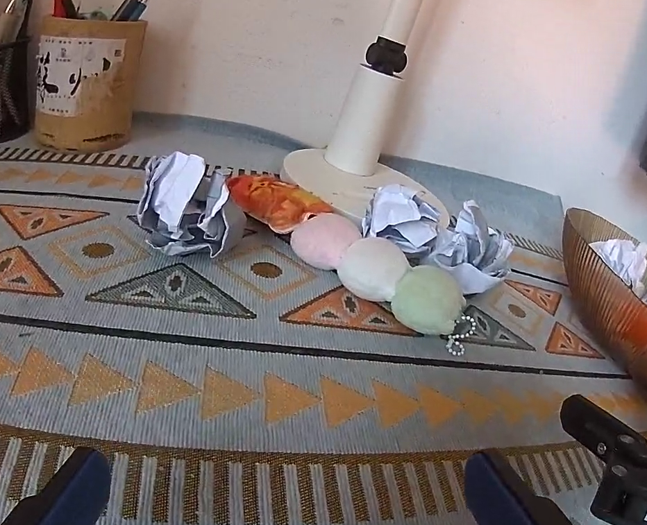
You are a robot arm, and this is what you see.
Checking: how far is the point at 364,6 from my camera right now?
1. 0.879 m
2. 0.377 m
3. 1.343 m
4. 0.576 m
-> 2. 0.377 m
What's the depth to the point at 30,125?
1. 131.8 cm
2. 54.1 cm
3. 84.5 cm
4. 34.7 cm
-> 4. 34.7 cm
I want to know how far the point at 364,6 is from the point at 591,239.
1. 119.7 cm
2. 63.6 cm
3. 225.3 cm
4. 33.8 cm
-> 4. 33.8 cm
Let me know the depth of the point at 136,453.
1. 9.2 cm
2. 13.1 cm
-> 2. 13.1 cm
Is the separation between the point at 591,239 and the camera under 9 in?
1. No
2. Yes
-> 1. No
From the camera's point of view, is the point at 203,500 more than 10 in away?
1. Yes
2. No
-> 2. No
